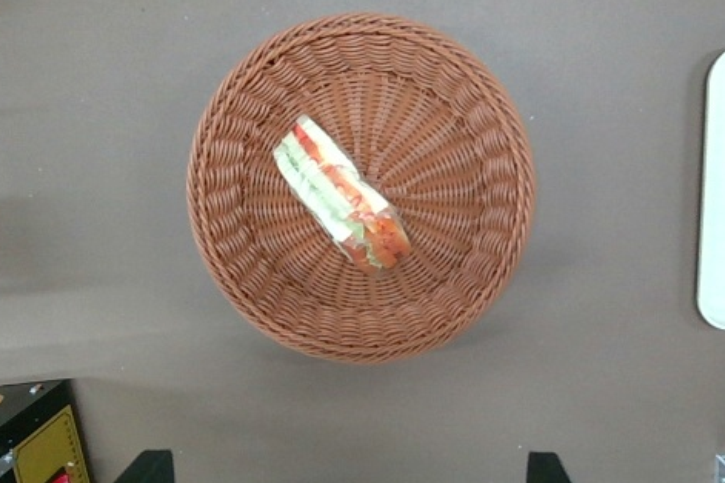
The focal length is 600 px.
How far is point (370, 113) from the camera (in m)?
0.536
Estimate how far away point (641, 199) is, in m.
0.559
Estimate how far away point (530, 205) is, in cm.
51.7
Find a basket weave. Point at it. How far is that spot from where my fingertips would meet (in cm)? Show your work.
Where the fingertips would meet: at (355, 460), depth ≈ 16.3 cm
Basket weave: at (428, 126), depth ≈ 53.7 cm
Ahead = object depth - fingertip depth = 53.7 - 16.3 = 37.4 cm
Right of the fingertips ≈ 3.8 cm
Down from the fingertips ≈ -18.1 cm
Total distance = √(ahead² + right² + down²) = √(37.4² + 3.8² + (-18.1)²) = 41.7 cm
